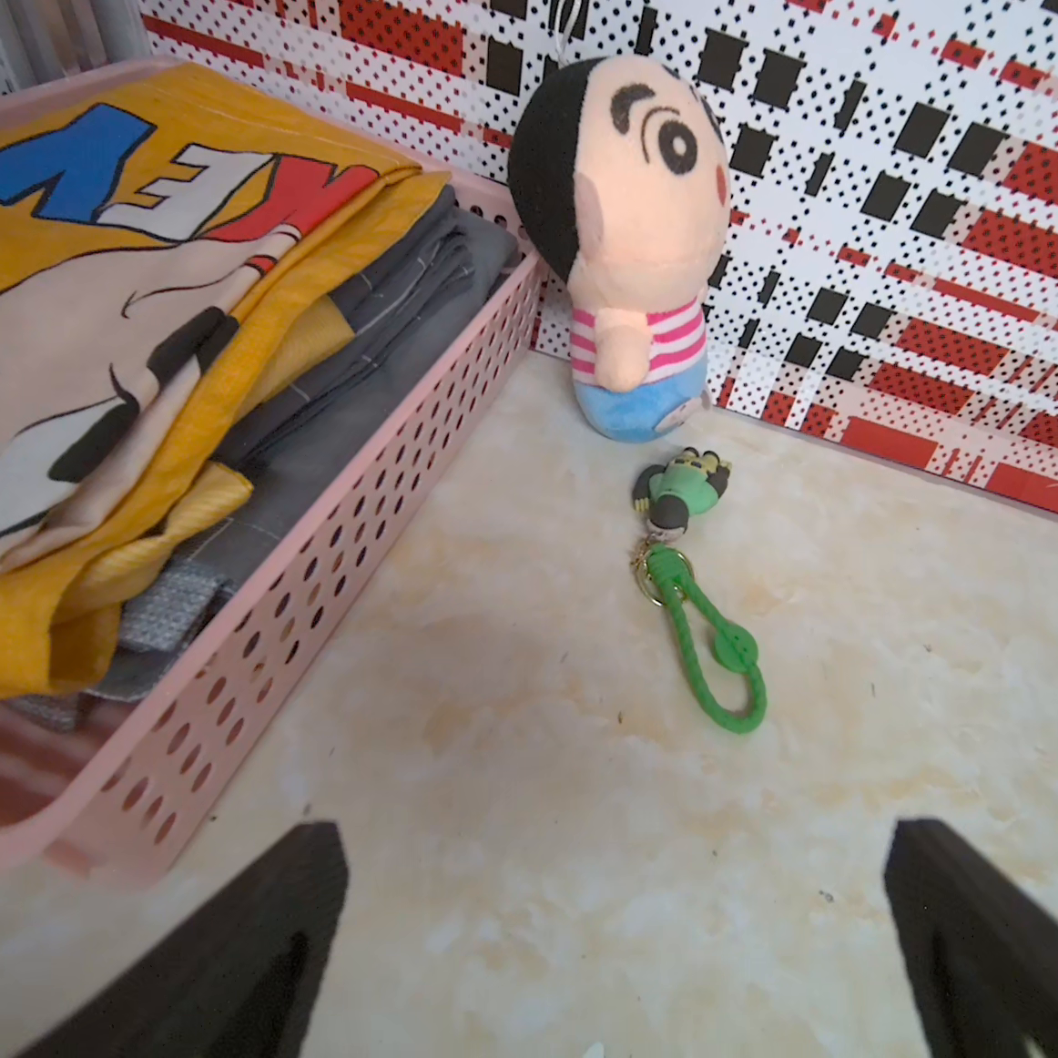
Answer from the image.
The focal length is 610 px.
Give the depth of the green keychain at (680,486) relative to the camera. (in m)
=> I'd estimate 0.33 m.
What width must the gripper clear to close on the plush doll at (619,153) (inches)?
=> About 3 in across.
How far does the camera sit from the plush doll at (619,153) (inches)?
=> That's 10 in.
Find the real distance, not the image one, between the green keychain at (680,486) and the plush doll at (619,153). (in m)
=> ~0.15 m
